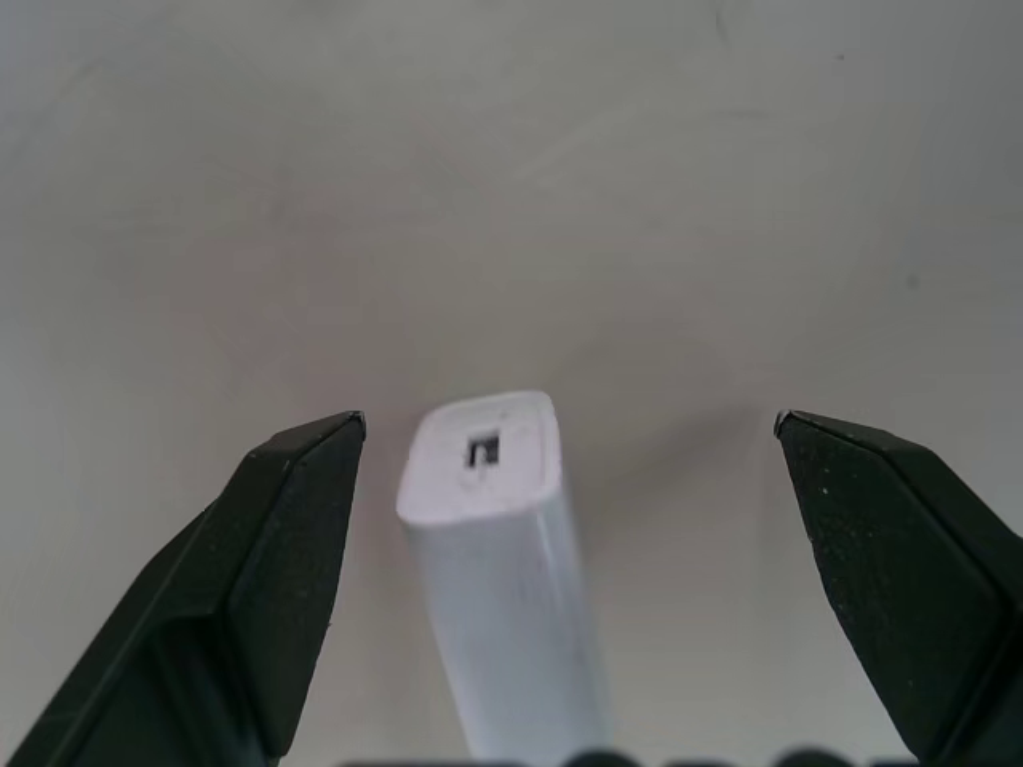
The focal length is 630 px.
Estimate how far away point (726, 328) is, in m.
0.106
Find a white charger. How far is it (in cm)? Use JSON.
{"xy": [485, 510], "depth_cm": 8.4}
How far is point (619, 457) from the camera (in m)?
0.114
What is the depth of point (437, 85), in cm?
9.3
